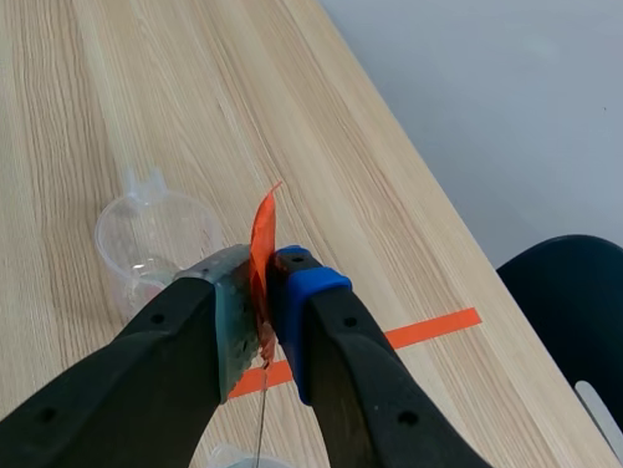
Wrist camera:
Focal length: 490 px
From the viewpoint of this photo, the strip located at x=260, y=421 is 39.1 centimeters away.
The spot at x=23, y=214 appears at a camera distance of 44.7 centimeters.
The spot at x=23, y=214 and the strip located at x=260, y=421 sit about 28.7 centimeters from each other.
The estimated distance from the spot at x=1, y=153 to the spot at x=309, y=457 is 41.0 centimeters.
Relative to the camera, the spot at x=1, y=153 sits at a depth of 47.9 centimeters.
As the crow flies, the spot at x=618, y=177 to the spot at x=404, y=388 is 113.6 centimeters.
